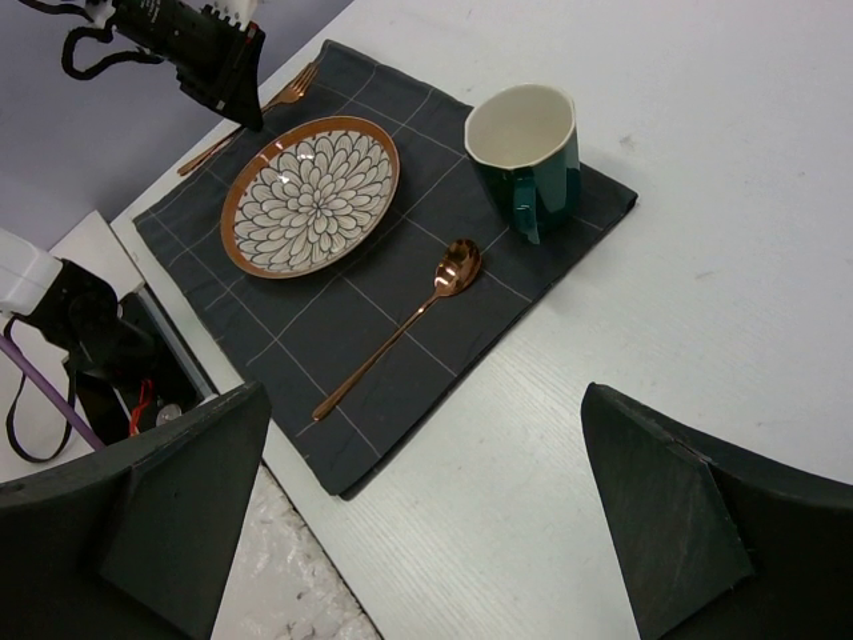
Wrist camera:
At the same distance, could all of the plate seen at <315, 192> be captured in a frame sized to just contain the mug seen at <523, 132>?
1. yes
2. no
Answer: 2. no
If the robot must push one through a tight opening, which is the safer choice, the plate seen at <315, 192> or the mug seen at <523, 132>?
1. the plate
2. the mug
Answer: 2. the mug
